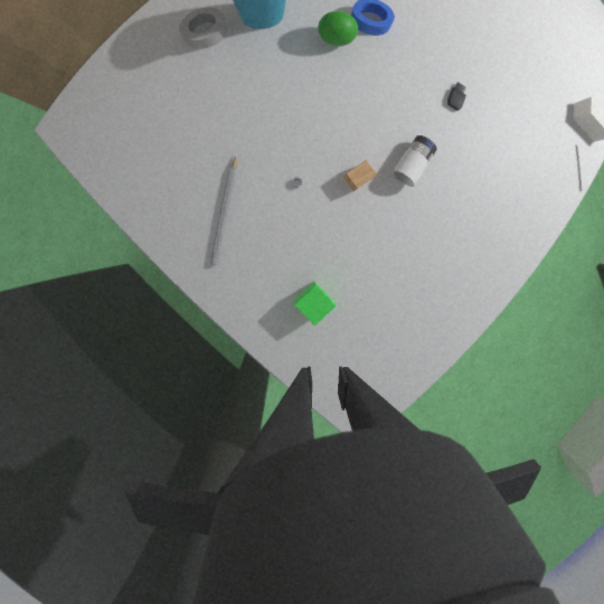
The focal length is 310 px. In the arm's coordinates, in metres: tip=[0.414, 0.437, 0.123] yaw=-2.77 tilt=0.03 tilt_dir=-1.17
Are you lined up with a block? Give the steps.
Block: pixel (314, 303)
Where the gripper would land: (310, 317)
Gap right in the picture ~ 0.004 m
Gap up in the picture ~ 0.013 m
Picture right, in the arm's axes = (cos(yaw), sin(yaw)) = (cos(-2.77), sin(-2.77)) = (-0.932, -0.363)
Picture up, in the arm's axes = (-sin(yaw), cos(yaw)) = (0.363, -0.932)
Move = gap right * picture right + gap up * picture up = 0.004 * (-0.932, -0.363) + 0.013 * (0.363, -0.932) = (0.001, -0.014) m
New position = tip + move = (0.414, 0.437) + (0.001, -0.014) = (0.415, 0.423) m
Length of the move = sqrt(0.001**2 + (-0.014)**2) = 0.014 m
Lined up (within 0.02 m)? 0.014 < 0.02, so yes
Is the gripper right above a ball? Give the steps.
Ball: pixel (338, 28)
Where the gripper would land: (310, 317)
Gap right in the picture ~ 0.032 m
Gap up in the picture ~ 0.296 m
Picture right, in the arm's axes = (cos(yaw), sin(yaw)) = (cos(-2.77), sin(-2.77)) = (-0.932, -0.363)
Picture up, in the arm's axes = (-sin(yaw), cos(yaw)) = (0.363, -0.932)
Move = gap right * picture right + gap up * picture up = 0.032 * (-0.932, -0.363) + 0.296 * (0.363, -0.932) = (0.078, -0.287) m
New position = tip + move = (0.414, 0.437) + (0.078, -0.287) = (0.492, 0.150) m
Length of the move = sqrt(0.078**2 + (-0.287)**2) = 0.297 m
Lined up (within 0.02 m)? 0.297 >= 0.02, so no
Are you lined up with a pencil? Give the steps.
Pencil: pixel (224, 211)
Where the gripper would land: (310, 317)
Gap right in the picture ~ -0.084 m
Gap up in the picture ~ 0.101 m
Picture right, in the arm's axes = (cos(yaw), sin(yaw)) = (cos(-2.77), sin(-2.77)) = (-0.932, -0.363)
Picture up, in the arm's axes = (-sin(yaw), cos(yaw)) = (0.363, -0.932)
Move = gap right * picture right + gap up * picture up = -0.084 * (-0.932, -0.363) + 0.101 * (0.363, -0.932) = (0.115, -0.064) m
New position = tip + move = (0.414, 0.437) + (0.115, -0.064) = (0.529, 0.373) m
Length of the move = sqrt(0.115**2 + (-0.064)**2) = 0.132 m
Lined up (within 0.02 m)? 0.132 >= 0.02, so no
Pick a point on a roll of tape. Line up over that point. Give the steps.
Roll of tape: pixel (201, 19)
Where the gripper would land: (310, 317)
Gap right in the picture ~ -0.119 m
Gap up in the picture ~ 0.345 m
Picture right, in the arm's axes = (cos(yaw), sin(yaw)) = (cos(-2.77), sin(-2.77)) = (-0.932, -0.363)
Picture up, in the arm's axes = (-sin(yaw), cos(yaw)) = (0.363, -0.932)
Move = gap right * picture right + gap up * picture up = -0.119 * (-0.932, -0.363) + 0.345 * (0.363, -0.932) = (0.236, -0.278) m
New position = tip + move = (0.414, 0.437) + (0.236, -0.278) = (0.650, 0.159) m
Length of the move = sqrt(0.236**2 + (-0.278)**2) = 0.365 m
Lined up already (within 0.02 m)? 0.365 >= 0.02, so no
